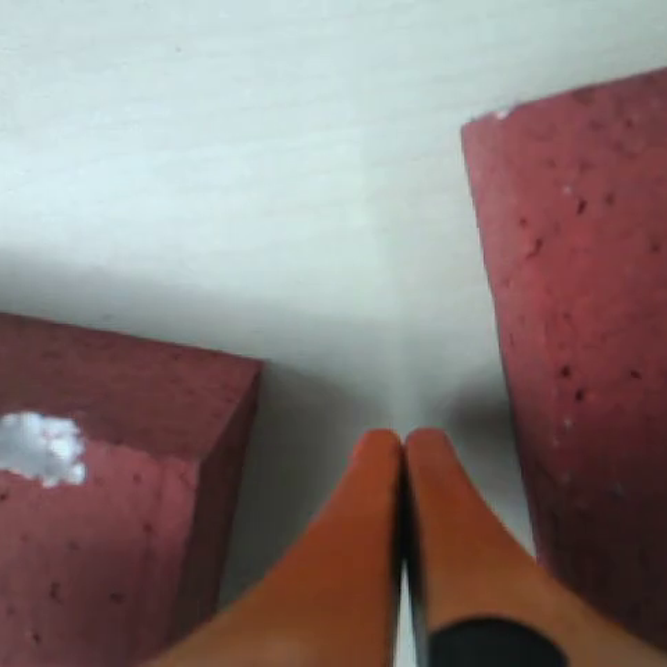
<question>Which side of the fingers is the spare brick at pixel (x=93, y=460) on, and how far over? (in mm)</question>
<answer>left: 44</answer>
